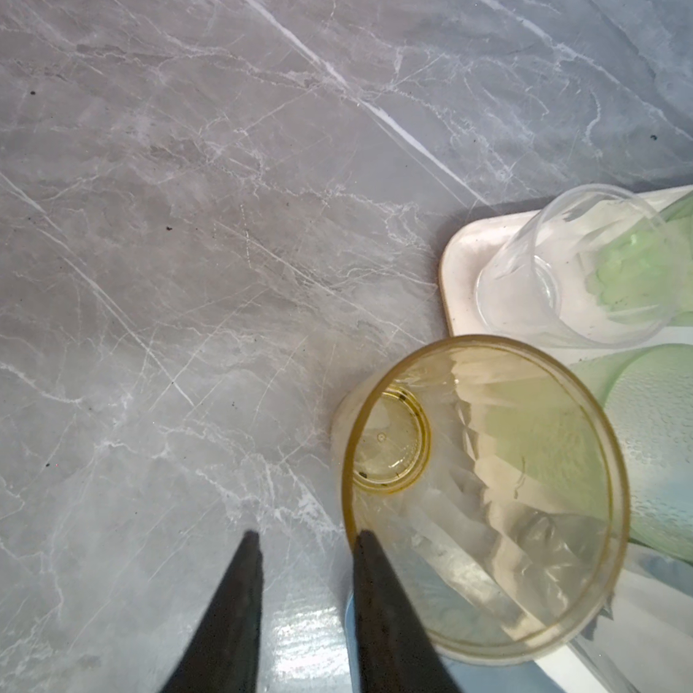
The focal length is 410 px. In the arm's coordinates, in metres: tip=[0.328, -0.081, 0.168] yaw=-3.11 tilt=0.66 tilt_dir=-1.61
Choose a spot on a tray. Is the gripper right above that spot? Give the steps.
Tray: at (454, 259)
Where the gripper would land: (291, 463)
Error right in the image ~ 0.104 m
Error up in the image ~ 0.117 m
Image right, in the arm's axes = (cos(yaw), sin(yaw)) = (cos(-3.11), sin(-3.11)) = (-1.000, -0.032)
Image up, in the arm's axes = (-sin(yaw), cos(yaw)) = (0.032, -1.000)
Move = error right * image right + error up * image up = 0.104 * (-1.000, -0.032) + 0.117 * (0.032, -1.000) = (-0.100, -0.120) m
New position = tip + move = (0.328, -0.081) + (-0.100, -0.120) = (0.228, -0.201) m
Length of the move = sqrt((-0.100)**2 + (-0.120)**2) = 0.156 m
Lined up (within 0.02 m)? 0.156 >= 0.02, so no
